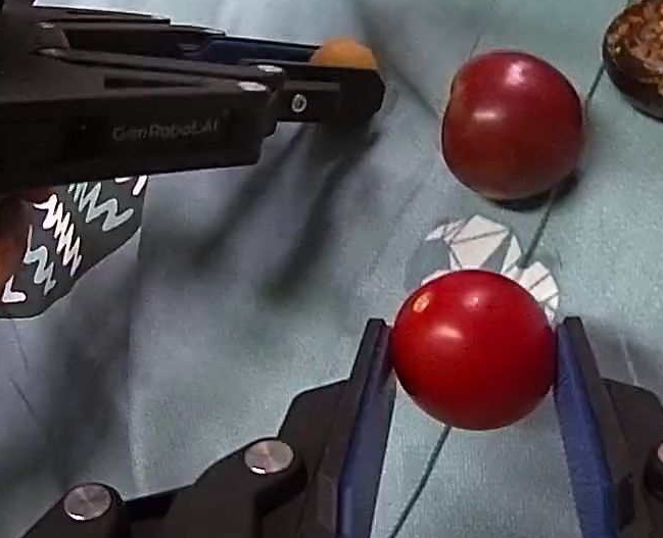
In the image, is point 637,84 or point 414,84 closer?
point 637,84

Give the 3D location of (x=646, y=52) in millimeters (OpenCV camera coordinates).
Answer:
(79, -55, 139)

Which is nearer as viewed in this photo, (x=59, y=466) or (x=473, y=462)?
(x=473, y=462)

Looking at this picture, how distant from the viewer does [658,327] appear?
0.136 m

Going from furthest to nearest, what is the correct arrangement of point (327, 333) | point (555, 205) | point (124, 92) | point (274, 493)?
1. point (327, 333)
2. point (555, 205)
3. point (124, 92)
4. point (274, 493)

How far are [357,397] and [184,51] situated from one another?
143 mm

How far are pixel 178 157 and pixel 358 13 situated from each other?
0.137 meters

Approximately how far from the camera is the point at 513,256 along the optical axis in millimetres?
166

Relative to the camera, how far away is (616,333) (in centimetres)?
14.3

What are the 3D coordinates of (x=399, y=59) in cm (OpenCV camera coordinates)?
(2.3, -7.3, 21.2)

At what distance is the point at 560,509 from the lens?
136mm

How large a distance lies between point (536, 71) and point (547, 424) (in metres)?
0.089

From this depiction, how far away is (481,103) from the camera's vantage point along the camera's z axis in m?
0.150

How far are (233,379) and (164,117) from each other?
10.5 centimetres

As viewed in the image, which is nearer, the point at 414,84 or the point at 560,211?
the point at 560,211

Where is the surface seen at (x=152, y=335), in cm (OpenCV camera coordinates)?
(-6.9, 2.6, 23.5)

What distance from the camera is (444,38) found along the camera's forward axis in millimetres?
203

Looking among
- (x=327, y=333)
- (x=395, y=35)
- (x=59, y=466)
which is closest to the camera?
(x=327, y=333)

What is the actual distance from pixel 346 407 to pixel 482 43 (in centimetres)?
14.3

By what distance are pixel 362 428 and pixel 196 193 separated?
176 millimetres

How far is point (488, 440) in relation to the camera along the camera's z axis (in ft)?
0.501

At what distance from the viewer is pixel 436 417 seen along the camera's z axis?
0.116 meters

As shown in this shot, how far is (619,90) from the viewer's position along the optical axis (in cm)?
16.1
